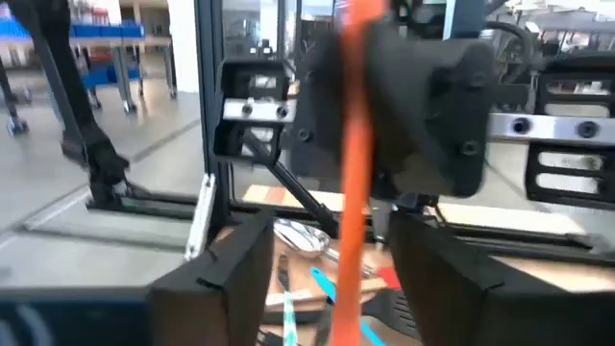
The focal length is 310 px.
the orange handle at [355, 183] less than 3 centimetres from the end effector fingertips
yes

